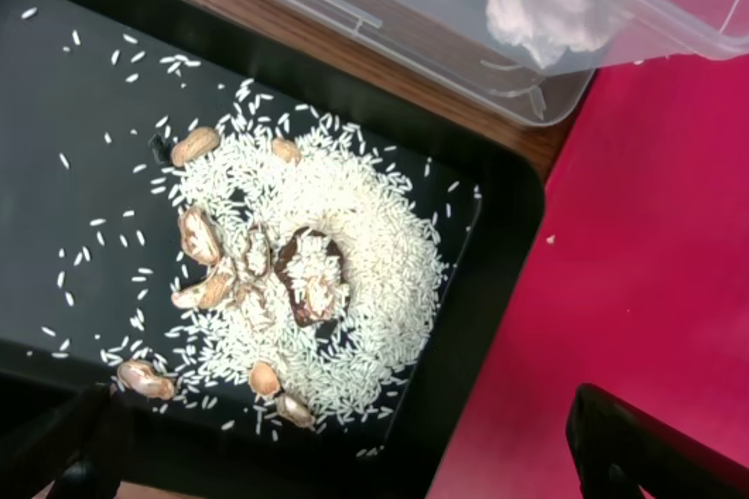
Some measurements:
The horizontal offset in the image from the tool tip to the black tray near (10, 160) is 143 millimeters to the left.
In the tool frame, the up-or-down offset from the tool line to the black tray near (10, 160) is 20 millimeters up.
The camera sees the black tray near (10, 160) at a depth of 192 millimeters.
